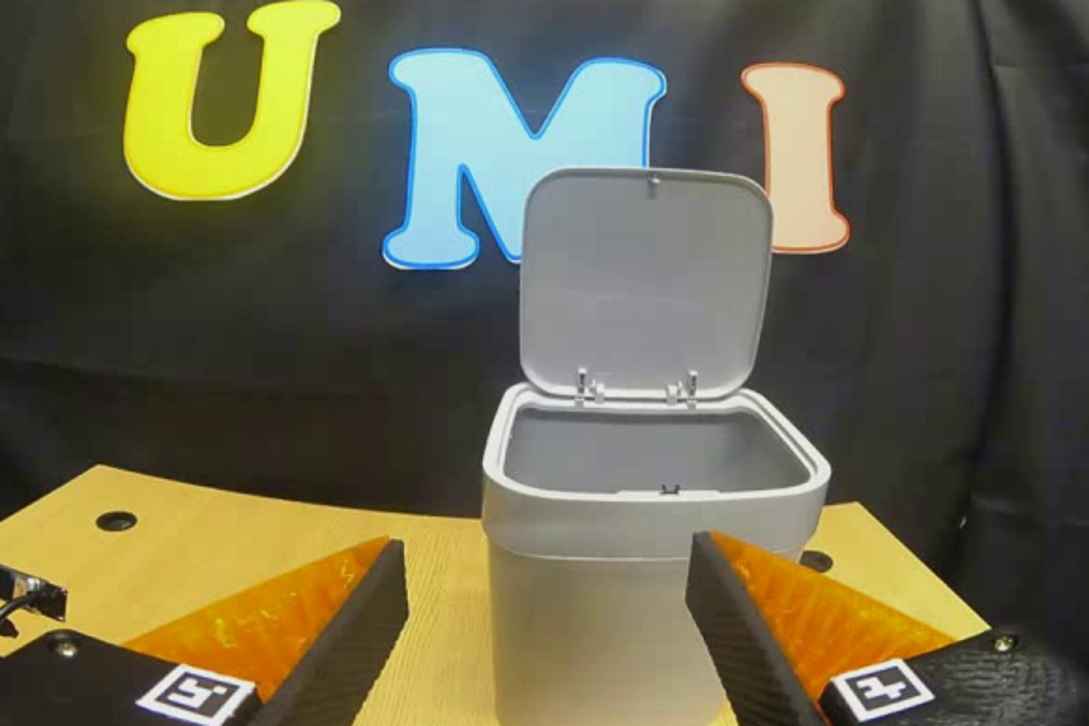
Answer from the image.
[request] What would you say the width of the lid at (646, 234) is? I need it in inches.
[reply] 7.8 inches
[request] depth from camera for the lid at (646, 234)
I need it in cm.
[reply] 45.1 centimetres
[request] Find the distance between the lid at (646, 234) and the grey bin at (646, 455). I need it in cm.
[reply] 21.0 centimetres
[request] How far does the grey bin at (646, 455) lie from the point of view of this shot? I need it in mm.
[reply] 484 millimetres
